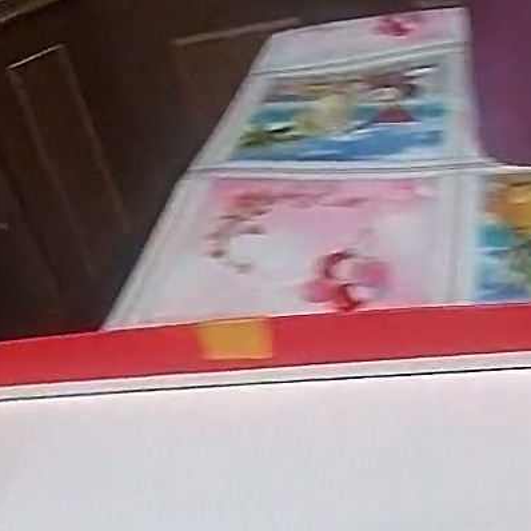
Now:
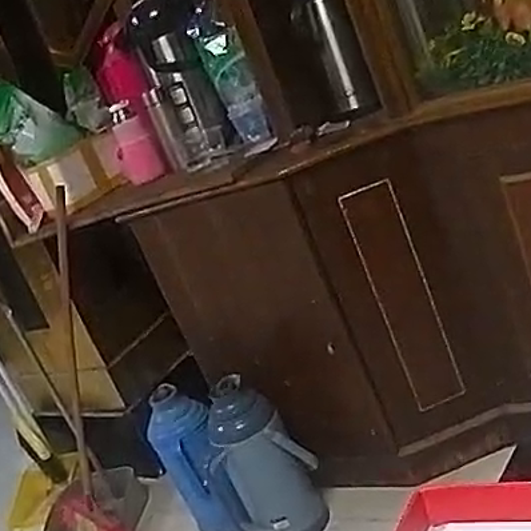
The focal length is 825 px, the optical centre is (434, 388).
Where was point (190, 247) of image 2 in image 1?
out of view
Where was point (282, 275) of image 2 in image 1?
out of view
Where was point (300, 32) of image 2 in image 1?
out of view
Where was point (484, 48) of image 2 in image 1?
out of view
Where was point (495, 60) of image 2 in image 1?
out of view
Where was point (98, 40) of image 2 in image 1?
out of view
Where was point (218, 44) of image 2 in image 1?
out of view
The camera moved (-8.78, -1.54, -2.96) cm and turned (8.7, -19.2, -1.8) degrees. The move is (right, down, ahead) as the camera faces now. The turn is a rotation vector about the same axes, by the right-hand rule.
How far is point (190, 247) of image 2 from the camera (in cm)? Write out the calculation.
Same point in image 1: out of view, so can't triangulate
Depth: about 154.3 cm
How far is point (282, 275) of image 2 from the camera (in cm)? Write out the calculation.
Same point in image 1: out of view, so can't triangulate
Depth: about 150.3 cm
